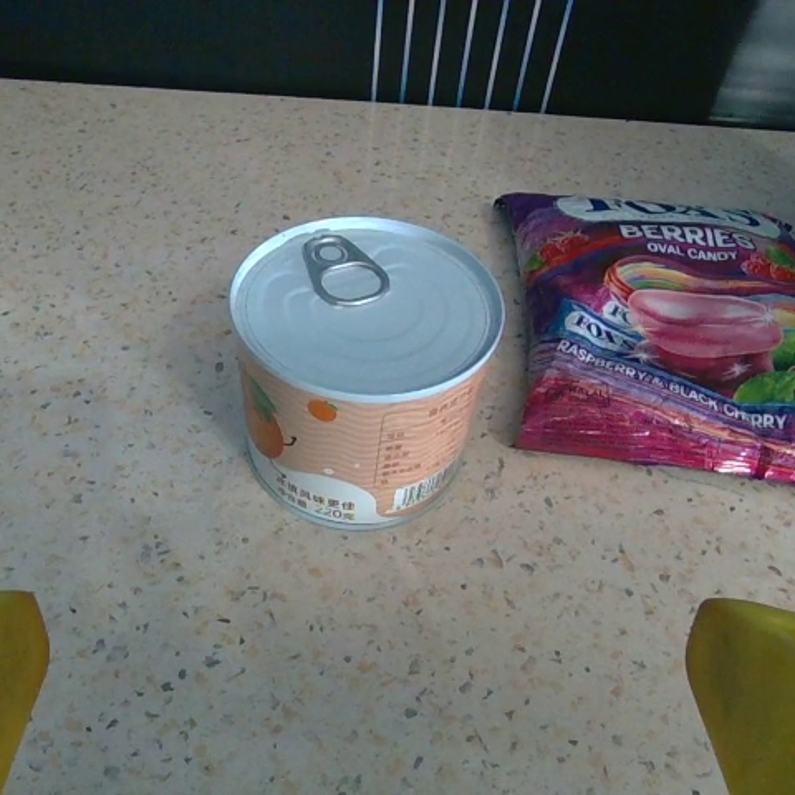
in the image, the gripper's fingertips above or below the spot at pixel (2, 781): Above.
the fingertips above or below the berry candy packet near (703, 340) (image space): Below.
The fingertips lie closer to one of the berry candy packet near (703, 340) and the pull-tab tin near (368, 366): the pull-tab tin.
